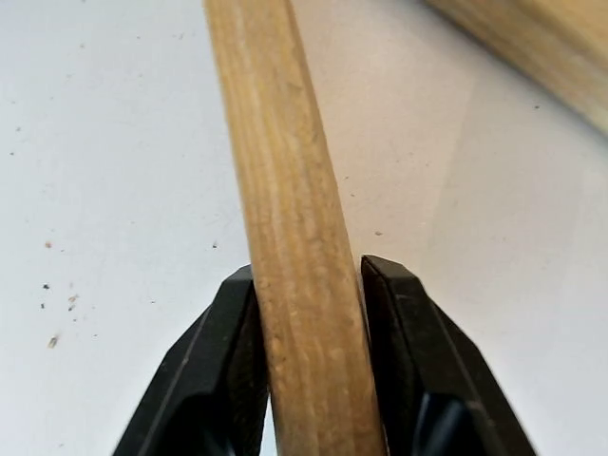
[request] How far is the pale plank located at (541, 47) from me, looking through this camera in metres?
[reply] I'd say 0.096 metres.
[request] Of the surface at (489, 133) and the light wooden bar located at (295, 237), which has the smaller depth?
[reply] The light wooden bar located at (295, 237) is the nearer one.
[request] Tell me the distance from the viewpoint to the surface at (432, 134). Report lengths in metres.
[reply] About 0.104 metres from the camera.
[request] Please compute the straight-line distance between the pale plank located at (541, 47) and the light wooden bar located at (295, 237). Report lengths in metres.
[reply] Around 0.108 metres.
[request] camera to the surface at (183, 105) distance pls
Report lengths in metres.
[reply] Maybe 0.100 metres.
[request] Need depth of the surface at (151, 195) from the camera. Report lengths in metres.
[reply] Depth: 0.097 metres.
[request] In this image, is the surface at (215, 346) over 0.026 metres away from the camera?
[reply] Yep
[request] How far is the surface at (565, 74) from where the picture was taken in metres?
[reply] Approximately 0.098 metres.
